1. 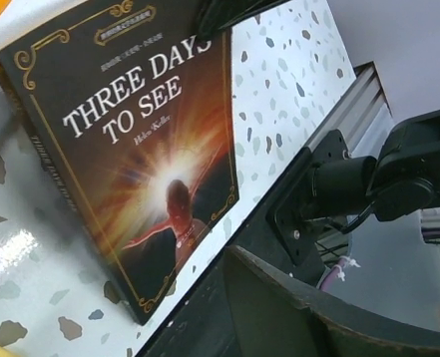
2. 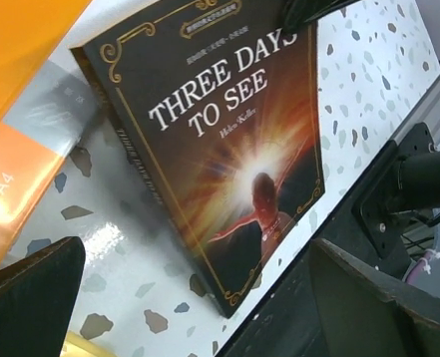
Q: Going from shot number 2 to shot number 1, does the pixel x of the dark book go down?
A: Yes
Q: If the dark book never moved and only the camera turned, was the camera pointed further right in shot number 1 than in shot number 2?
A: Yes
